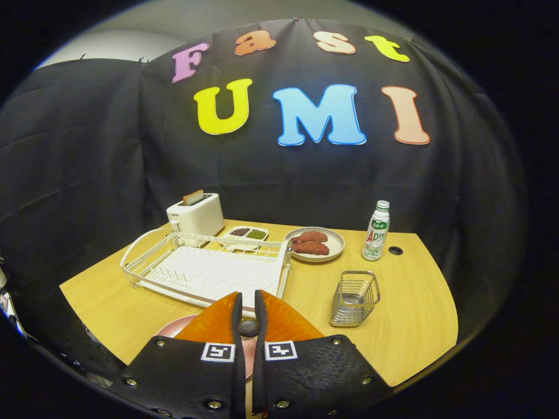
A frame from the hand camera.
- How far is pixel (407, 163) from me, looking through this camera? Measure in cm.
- Somewhere near 61.0 centimeters.
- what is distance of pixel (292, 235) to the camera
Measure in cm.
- That's 66.3 centimeters.
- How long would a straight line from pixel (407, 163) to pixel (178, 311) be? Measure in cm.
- Looks like 90.6 centimeters.
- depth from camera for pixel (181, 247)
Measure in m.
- Its depth is about 0.571 meters.
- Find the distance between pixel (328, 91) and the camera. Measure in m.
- Around 0.601 meters.
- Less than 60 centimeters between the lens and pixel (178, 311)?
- yes
